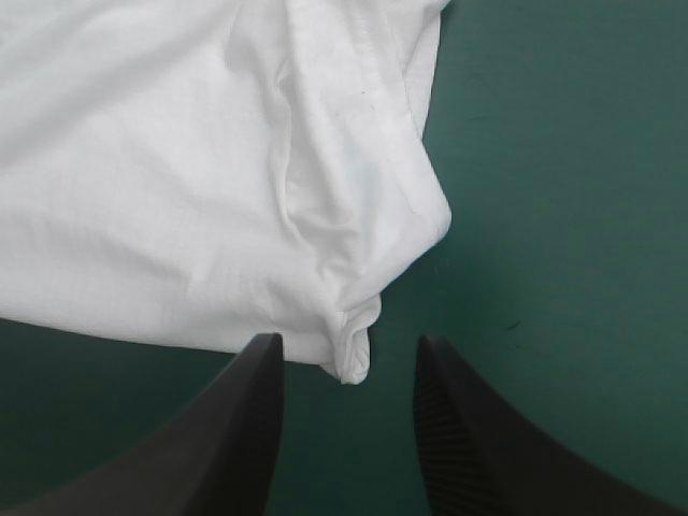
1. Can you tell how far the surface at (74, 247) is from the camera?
29.1cm, roughly.
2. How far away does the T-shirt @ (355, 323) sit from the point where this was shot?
Depth: 25.1cm.
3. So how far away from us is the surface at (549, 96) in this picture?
It's 25.8cm away.
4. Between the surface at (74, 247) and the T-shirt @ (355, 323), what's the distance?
The distance is about 16.1cm.
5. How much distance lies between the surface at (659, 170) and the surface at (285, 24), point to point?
Around 19.6cm.
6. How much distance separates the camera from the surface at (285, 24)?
Its depth is about 27.6cm.
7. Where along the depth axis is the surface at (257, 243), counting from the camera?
26.9cm or so.
